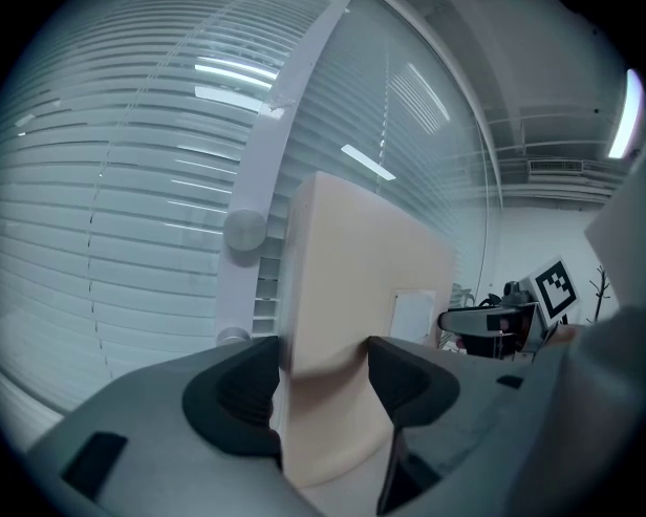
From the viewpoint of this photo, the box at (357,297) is 0.090 meters away.
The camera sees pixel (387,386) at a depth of 0.065 meters.
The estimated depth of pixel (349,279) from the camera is 0.088 meters.
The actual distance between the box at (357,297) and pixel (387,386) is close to 0.052 meters.
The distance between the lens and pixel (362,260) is 0.091 meters.
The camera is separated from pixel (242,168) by 0.108 meters.
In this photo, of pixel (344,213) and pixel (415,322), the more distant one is pixel (415,322).
